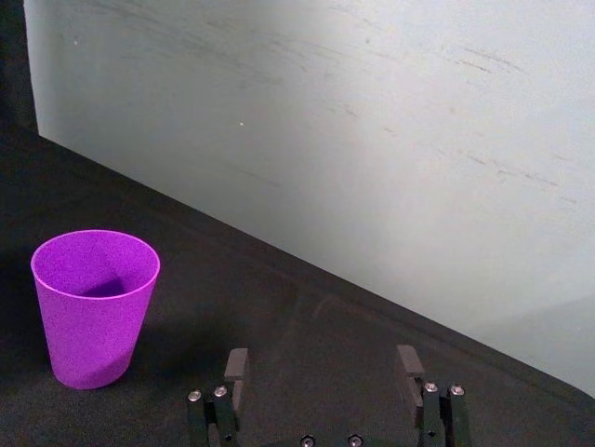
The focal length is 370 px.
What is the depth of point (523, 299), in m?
0.67
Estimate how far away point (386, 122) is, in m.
0.63
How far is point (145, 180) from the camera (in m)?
0.84
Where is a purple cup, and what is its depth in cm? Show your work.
Pixel: (96, 275)
Edge pixels: (88, 230), (118, 377)
Size in pixels = sqrt((118 - 88)^2 + (377 - 230)^2) = 150 px
True size ≈ 9.6 cm
Depth = focal length * true size / size in pixels = 370 * 9.6 / 150 = 23.7 cm
